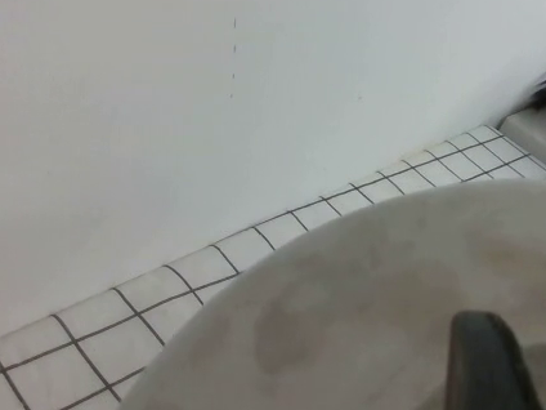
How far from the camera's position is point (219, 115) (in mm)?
489

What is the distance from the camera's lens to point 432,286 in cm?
16.8

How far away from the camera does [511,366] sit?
0.09m

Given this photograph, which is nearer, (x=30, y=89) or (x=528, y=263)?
(x=528, y=263)

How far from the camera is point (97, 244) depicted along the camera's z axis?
0.50 metres

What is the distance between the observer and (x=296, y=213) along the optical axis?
680 mm

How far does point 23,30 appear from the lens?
0.35 m

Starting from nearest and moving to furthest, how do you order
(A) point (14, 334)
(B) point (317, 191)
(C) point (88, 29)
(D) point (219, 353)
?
(D) point (219, 353) → (C) point (88, 29) → (A) point (14, 334) → (B) point (317, 191)

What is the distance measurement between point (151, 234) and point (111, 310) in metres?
0.06

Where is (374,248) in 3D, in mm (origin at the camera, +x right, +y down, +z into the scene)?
(23, 10, 175)

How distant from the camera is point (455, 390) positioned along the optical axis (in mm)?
88

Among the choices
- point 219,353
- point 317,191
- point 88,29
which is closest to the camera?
point 219,353

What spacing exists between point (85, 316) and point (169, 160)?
0.13 metres

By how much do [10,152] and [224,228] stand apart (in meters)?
0.23

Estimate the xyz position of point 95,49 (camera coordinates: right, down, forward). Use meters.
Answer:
(-0.087, -0.076, 0.385)

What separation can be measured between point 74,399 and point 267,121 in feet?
0.70

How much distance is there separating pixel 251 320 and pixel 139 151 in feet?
1.03

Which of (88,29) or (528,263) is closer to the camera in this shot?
(528,263)

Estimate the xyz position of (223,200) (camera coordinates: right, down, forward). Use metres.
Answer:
(-0.036, -0.003, 0.567)

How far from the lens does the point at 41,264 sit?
18.90 inches

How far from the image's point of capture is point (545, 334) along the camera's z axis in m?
0.16

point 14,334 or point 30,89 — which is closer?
point 30,89
